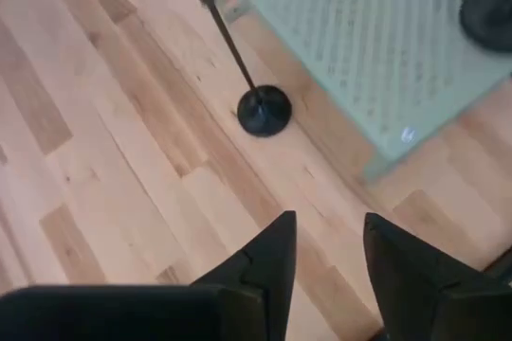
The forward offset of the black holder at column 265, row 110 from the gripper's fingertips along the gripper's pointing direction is 27 centimeters.
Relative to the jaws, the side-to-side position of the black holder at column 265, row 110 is 5 centimeters to the left.
